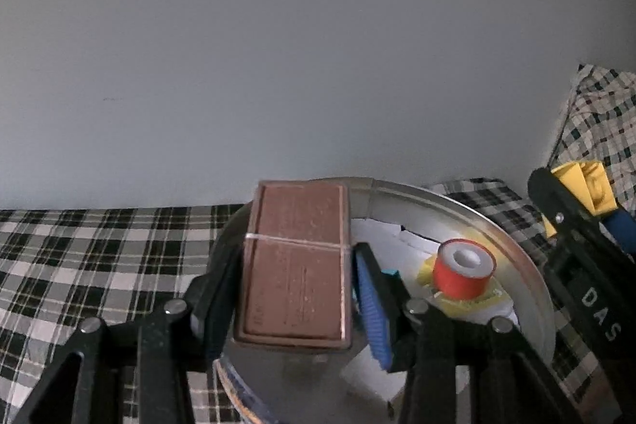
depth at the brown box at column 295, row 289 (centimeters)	9.9
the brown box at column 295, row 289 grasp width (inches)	1.5
